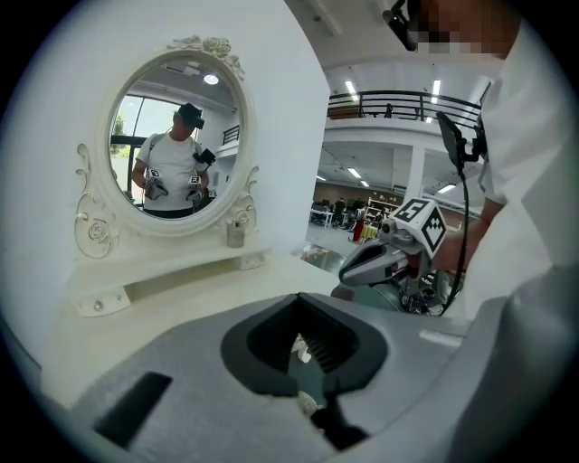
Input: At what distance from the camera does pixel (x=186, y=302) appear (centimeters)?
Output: 32.1 centimeters
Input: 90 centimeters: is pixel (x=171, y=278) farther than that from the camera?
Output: no
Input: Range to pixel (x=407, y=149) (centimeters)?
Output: 205.7 centimeters
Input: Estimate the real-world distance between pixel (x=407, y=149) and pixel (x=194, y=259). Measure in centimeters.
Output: 361.0 centimeters
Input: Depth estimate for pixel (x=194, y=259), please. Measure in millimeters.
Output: 380 millimeters
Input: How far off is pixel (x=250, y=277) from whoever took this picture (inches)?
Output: 20.3 inches
